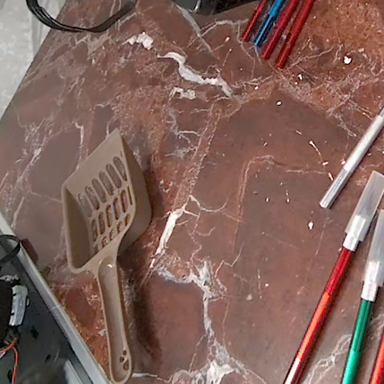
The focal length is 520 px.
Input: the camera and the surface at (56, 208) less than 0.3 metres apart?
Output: no
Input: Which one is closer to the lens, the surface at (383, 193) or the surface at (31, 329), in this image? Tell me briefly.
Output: It looks like the surface at (383, 193) is nearer.
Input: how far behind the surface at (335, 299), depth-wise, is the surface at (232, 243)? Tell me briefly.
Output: The gap is 0.076 metres.
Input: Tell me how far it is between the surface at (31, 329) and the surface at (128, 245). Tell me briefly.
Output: Close to 0.133 metres.
